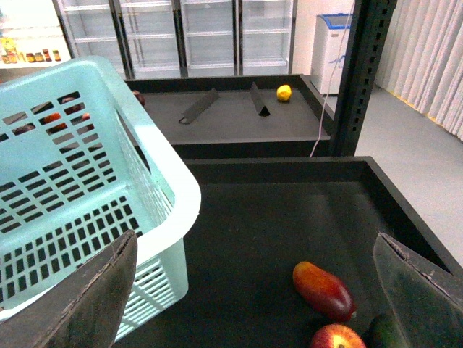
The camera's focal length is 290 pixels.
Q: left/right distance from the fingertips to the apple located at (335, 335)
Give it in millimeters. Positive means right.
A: +141
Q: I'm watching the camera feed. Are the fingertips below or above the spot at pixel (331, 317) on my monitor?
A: above
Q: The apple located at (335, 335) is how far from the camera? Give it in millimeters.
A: 412
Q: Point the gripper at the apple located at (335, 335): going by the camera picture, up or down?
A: down
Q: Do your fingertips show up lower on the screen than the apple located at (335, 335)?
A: no
